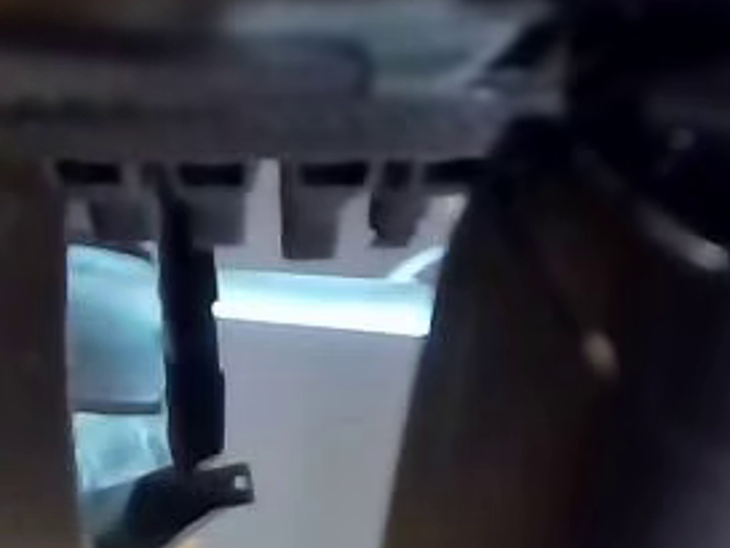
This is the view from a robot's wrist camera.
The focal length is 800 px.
1. So which is further, the spot at (611, 370) or the spot at (199, 212)?
spot at (199, 212)
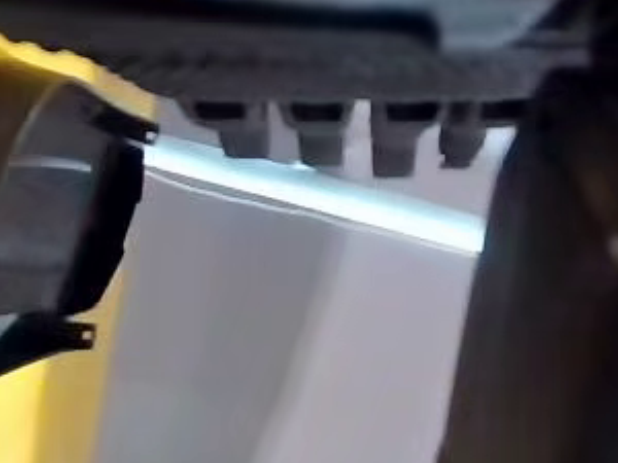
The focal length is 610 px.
2. So which is further, the spot at (295, 118) or the spot at (520, 169)?
spot at (295, 118)
